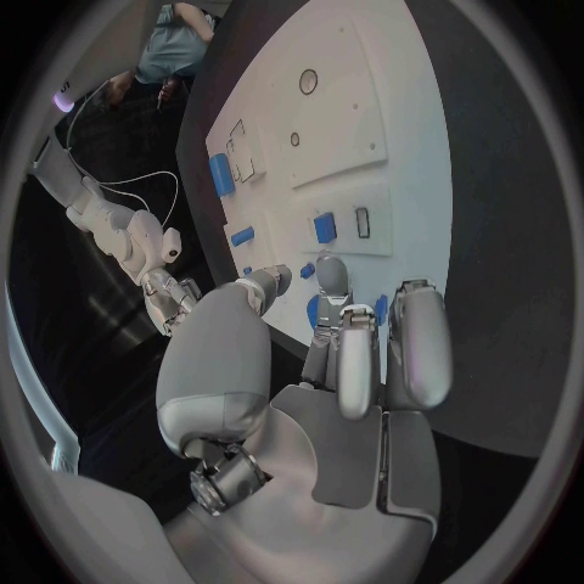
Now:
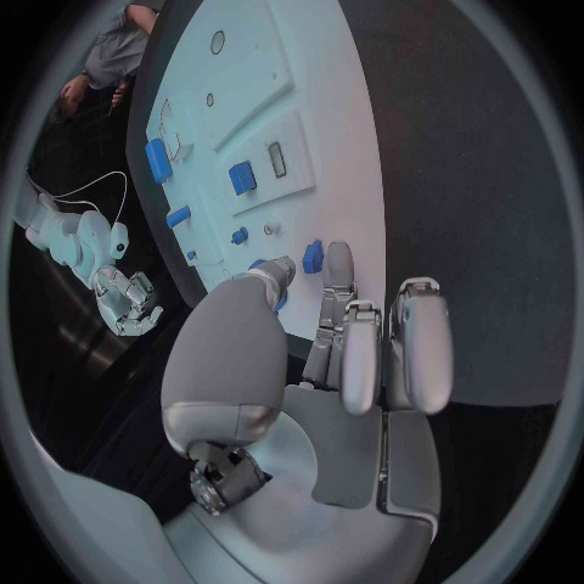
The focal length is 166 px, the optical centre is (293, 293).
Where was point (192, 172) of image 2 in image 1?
[261, 198]
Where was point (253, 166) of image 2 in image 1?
[336, 218]
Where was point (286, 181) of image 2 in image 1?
[368, 243]
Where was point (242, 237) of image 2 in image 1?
[309, 272]
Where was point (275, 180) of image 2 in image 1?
[357, 239]
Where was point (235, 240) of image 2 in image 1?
[303, 275]
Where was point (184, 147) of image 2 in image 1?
[256, 174]
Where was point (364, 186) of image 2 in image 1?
[433, 265]
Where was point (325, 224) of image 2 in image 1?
[394, 286]
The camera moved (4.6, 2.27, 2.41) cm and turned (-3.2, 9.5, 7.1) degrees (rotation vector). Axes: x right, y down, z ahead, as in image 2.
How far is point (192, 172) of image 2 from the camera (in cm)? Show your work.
In image 1: (261, 198)
Lens distortion: too large to triangulate
Depth ≈ 19.1 cm
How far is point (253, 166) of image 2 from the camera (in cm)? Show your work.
In image 1: (336, 218)
Lens distortion: too large to triangulate
Depth ≈ 13.3 cm
